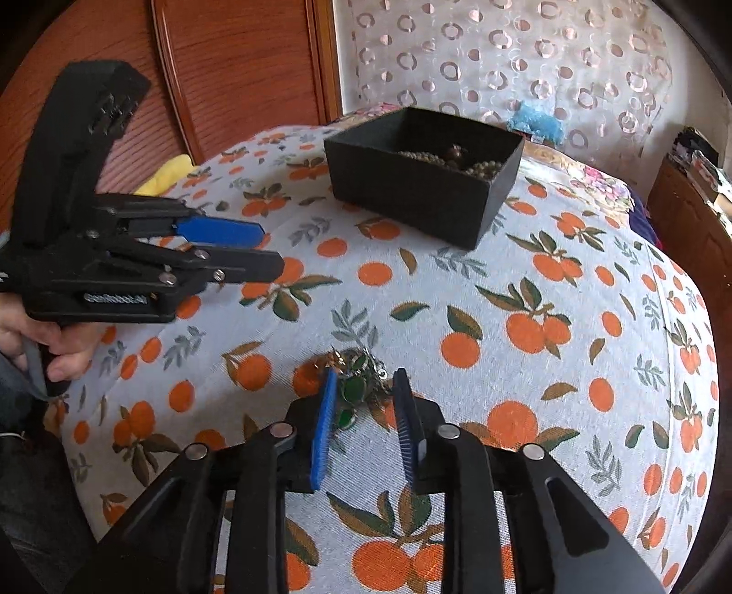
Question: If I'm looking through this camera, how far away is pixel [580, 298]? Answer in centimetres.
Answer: 15.2 centimetres

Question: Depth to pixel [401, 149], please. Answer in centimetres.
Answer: 26.3 centimetres

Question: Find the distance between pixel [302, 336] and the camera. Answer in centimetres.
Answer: 15.3 centimetres

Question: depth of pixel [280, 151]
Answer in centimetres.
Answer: 31.6 centimetres

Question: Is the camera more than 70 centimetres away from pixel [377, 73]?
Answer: yes

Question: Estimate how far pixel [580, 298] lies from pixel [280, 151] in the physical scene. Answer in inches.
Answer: 14.3 inches

